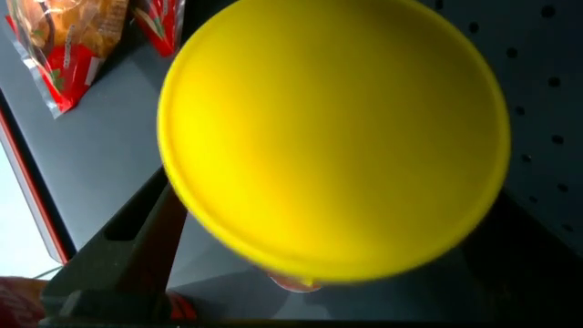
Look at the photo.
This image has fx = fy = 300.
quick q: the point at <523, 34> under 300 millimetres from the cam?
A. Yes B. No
A
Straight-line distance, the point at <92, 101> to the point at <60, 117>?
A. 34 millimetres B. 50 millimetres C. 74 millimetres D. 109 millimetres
A
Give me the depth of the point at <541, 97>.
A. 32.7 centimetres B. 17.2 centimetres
B
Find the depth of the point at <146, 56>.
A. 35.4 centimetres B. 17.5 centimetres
A
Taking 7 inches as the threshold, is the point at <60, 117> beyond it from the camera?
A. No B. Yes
B
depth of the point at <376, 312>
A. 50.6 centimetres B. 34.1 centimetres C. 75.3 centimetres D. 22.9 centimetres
D
